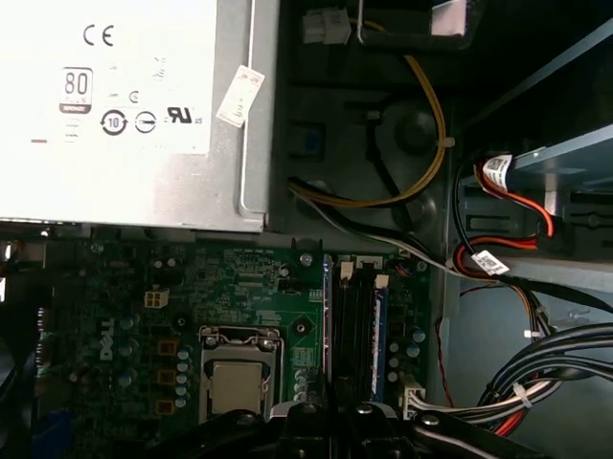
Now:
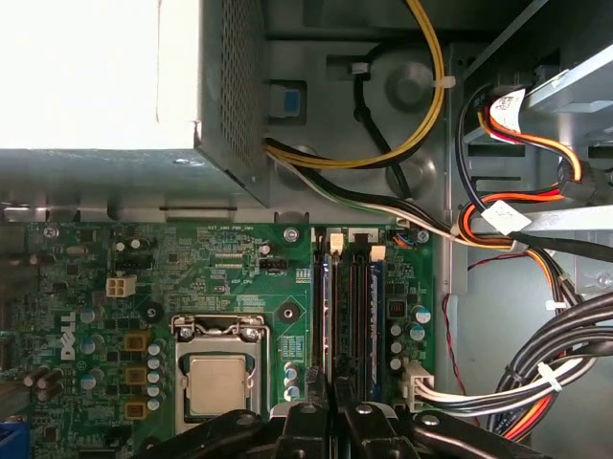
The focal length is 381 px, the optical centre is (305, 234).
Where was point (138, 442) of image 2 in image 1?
[164, 435]
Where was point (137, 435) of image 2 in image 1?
[164, 429]
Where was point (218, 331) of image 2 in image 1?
[239, 341]
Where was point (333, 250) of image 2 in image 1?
[343, 276]
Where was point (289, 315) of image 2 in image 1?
[302, 329]
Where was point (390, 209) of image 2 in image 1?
[394, 241]
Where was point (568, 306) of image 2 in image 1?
[542, 335]
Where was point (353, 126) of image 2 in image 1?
[365, 165]
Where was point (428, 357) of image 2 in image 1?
[421, 372]
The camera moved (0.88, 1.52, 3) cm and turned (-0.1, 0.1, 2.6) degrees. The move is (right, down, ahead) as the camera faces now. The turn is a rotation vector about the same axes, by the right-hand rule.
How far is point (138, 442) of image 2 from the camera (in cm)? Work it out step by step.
Match in image 1: (164, 435)
Lens distortion: small
Corrected for the turn = (164, 435) rotated by (0.1, -0.1, -2.6) degrees = (173, 440)
Shift in x = 173 − 138 = 35 px
Pixels from centre = 173 − 305 = -132 px
Depth = (focal length × move right − pixels from centre × move ahead) ÷ shift = (381 × 0.88 − (-132) × 3) ÷ 35 = (335.28 − (-396)) ÷ 35 = 731.28 ÷ 35 = 20.9 cm
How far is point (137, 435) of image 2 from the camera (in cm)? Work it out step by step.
Match in image 1: (164, 429)
Lens distortion: small
Corrected for the turn = (164, 429) rotated by (0.1, -0.1, -2.6) degrees = (172, 434)
Shift in x = 172 − 137 = 35 px
Pixels from centre = 172 − 305 = -133 px
Depth = (focal length × move right − pixels from centre × move ahead) ÷ shift = (381 × 0.88 − (-133) × 3) ÷ 35 = (335.28 − (-399)) ÷ 35 = 734.28 ÷ 35 = 21.0 cm
